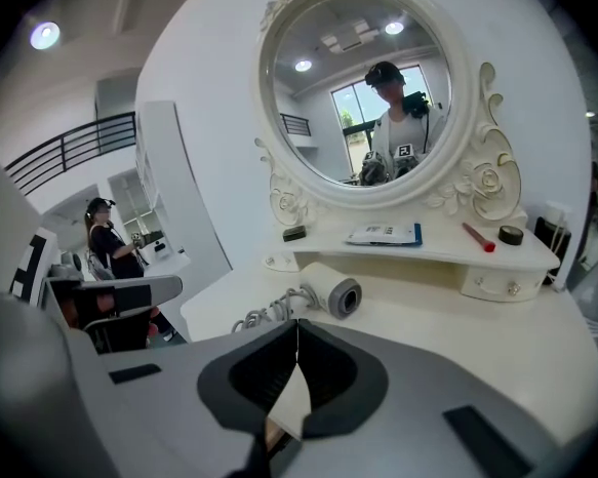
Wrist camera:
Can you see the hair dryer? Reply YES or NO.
YES
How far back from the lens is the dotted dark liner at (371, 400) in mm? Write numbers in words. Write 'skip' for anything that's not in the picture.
skip
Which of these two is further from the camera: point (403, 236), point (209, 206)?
point (209, 206)
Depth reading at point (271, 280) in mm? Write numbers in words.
four hundred thirty-seven millimetres
